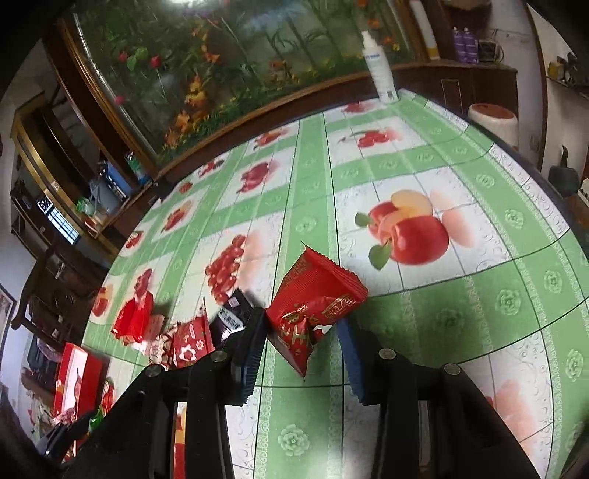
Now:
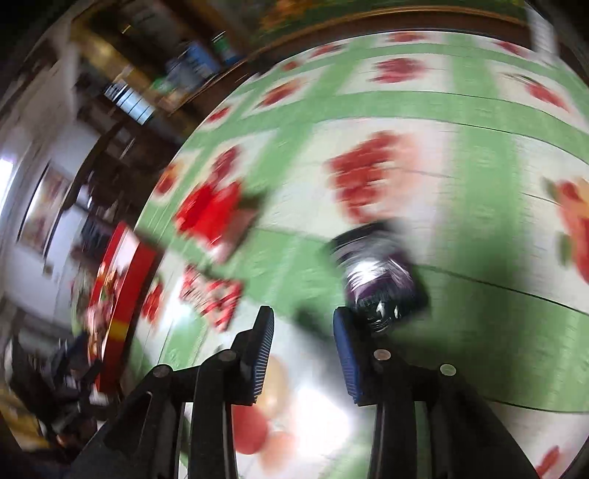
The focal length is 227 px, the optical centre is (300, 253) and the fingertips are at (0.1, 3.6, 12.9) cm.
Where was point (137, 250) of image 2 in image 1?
[87, 358]
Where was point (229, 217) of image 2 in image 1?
[148, 321]
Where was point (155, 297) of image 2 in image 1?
[109, 395]
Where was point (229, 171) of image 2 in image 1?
[146, 289]
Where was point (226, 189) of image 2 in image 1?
[144, 299]
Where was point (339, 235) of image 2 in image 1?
[213, 317]
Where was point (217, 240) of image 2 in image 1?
[142, 338]
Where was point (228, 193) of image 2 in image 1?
[145, 301]
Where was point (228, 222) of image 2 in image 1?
[148, 325]
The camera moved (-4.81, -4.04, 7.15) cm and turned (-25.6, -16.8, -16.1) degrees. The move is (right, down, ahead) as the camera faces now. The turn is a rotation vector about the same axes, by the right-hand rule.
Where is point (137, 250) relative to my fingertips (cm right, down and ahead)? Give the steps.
In image 1: (87, 358)
Lens distortion: too large to triangulate
Depth by eye ≈ 24.8 cm
Right of the camera ≈ -22.0 cm
Down from the camera ≈ -0.4 cm
From the fingertips = (right, down, depth) - fingertips = (-22.0, -0.4, 24.8) - (0.1, 3.6, 12.9) = (-22.1, -4.0, 11.9) cm
Is that point where the fingertips would close? no
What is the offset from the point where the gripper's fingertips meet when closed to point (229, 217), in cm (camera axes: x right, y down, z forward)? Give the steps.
In image 1: (148, 321)
Lens distortion: too large to triangulate
Depth by eye ≈ 19.1 cm
Right of the camera ≈ -6.3 cm
Down from the camera ≈ -3.2 cm
From the fingertips = (right, down, depth) - fingertips = (-6.3, -3.2, 19.1) - (0.1, 3.6, 12.9) = (-6.4, -6.8, 6.2) cm
Is that point where the fingertips would close? no
